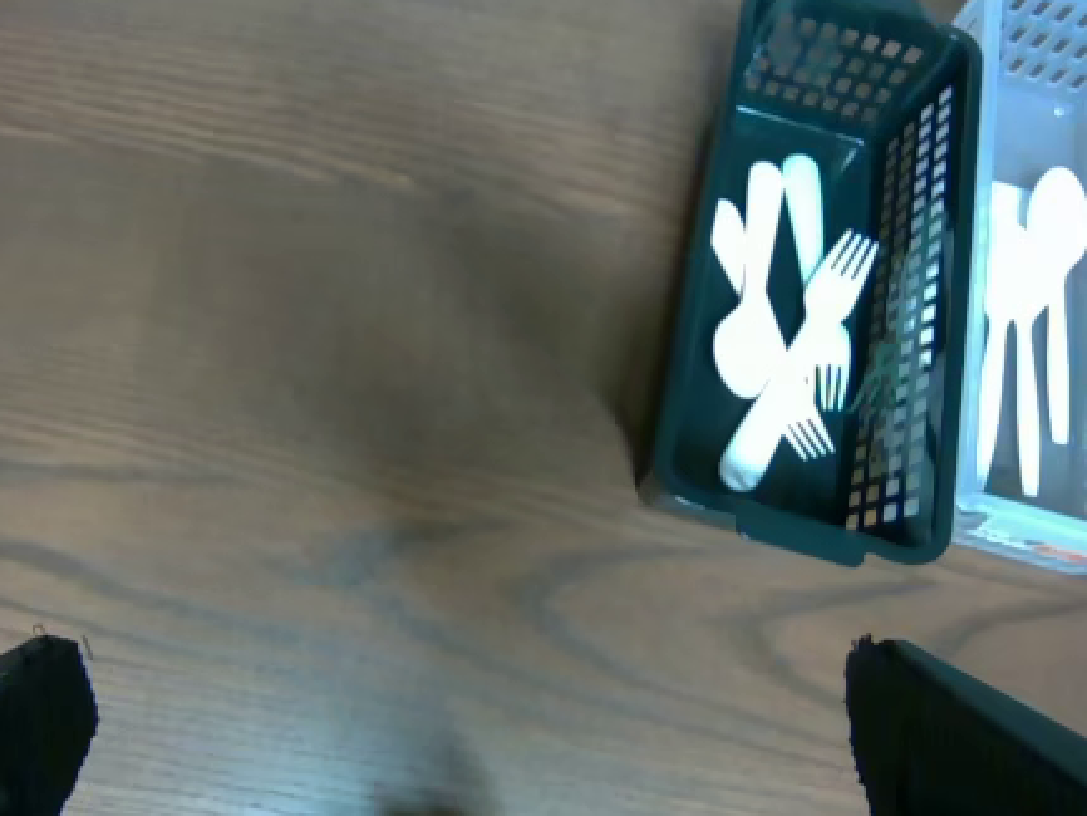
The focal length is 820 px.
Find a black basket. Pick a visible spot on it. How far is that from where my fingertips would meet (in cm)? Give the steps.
Where the fingertips would meet: pixel (451, 683), depth ≈ 9.5 cm
Black basket: pixel (852, 89), depth ≈ 46.7 cm
Ahead = object depth - fingertip depth = 46.7 - 9.5 = 37.2 cm
Right of the fingertips ≈ 22.7 cm
Down from the fingertips ≈ -21.0 cm
Distance = √(ahead² + right² + down²) = √(37.2² + 22.7² + (-21.0)²) = 48.4 cm
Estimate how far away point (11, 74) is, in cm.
48.5
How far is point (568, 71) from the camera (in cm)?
50.5
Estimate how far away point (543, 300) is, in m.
0.456
